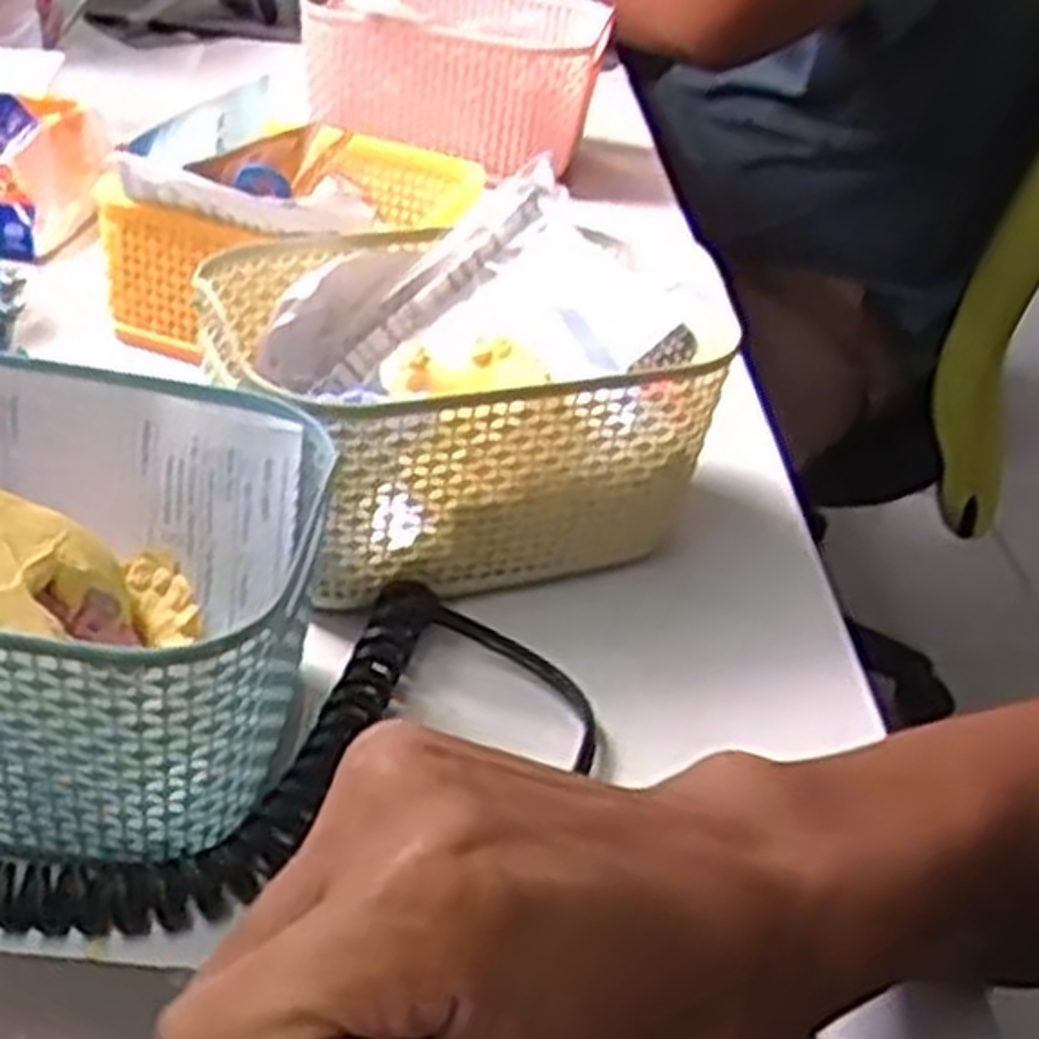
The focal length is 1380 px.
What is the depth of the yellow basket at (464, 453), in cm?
47.2
